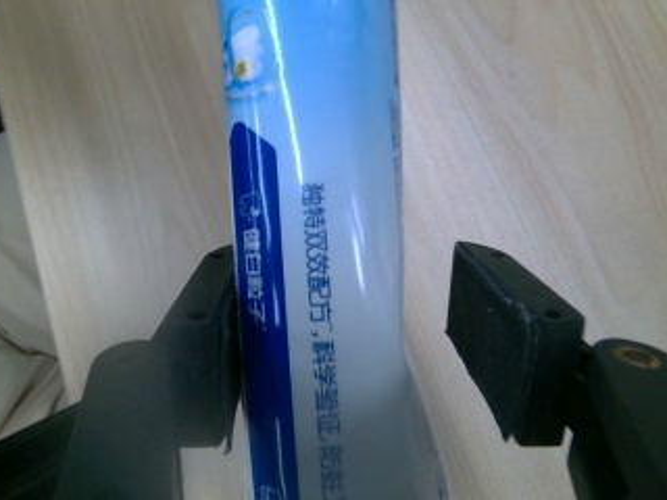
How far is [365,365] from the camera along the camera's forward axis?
0.243 ft

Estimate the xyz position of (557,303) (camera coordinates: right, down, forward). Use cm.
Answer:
(3.8, 0.9, 7.8)

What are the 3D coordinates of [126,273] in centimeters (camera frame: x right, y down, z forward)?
(-9.6, 1.1, 20.4)

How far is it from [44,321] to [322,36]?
13.21 inches

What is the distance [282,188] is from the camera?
0.072 metres

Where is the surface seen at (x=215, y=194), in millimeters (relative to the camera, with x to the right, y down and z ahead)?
(-54, -25, 203)

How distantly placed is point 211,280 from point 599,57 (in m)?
0.187

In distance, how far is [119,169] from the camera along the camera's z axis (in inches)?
8.33

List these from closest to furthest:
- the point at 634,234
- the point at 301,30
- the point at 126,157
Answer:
1. the point at 301,30
2. the point at 634,234
3. the point at 126,157

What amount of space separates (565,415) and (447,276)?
4.38 inches

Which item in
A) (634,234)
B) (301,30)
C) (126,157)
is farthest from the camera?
(126,157)

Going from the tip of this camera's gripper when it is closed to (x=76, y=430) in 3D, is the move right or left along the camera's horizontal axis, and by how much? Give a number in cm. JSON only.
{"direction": "left", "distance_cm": 3.4}

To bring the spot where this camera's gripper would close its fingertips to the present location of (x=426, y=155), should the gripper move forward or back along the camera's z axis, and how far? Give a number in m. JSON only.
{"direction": "forward", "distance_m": 0.080}

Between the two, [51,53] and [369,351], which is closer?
[369,351]

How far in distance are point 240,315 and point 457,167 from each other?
137 millimetres

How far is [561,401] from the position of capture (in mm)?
76

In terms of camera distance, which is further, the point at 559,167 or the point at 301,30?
the point at 559,167

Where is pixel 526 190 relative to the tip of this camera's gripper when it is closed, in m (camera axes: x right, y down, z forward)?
(0.074, -0.030, 0.073)

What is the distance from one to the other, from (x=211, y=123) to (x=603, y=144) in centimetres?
16.7

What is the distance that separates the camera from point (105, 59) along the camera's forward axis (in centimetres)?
22.3

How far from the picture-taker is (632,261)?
0.177m

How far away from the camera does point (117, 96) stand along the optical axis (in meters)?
0.218

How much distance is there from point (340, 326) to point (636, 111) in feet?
0.575

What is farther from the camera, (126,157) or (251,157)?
(126,157)

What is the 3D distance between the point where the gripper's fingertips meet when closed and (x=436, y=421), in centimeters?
9.7

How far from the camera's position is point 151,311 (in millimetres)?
200

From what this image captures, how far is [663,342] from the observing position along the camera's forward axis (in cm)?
17.2
